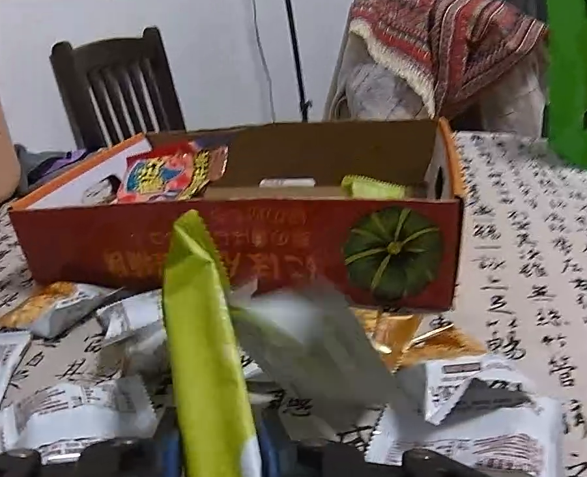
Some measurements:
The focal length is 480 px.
Depth check: is pixel 556,102 in front of pixel 347,77 from the camera's point of view?
Answer: Yes.
what depth is pixel 485,41 at
Answer: 104.4 cm.
How long would a straight line from pixel 347,77 to pixel 457,241 be?
Answer: 105.7 cm.
camera to pixel 249,47 distance pls
Answer: 195.7 cm.
Work out which of pixel 457,241 and pixel 534,184 is closer to the camera.
Answer: Pixel 457,241.
Estimate the camera's range to pixel 288,186.
Answer: 51.8 cm.
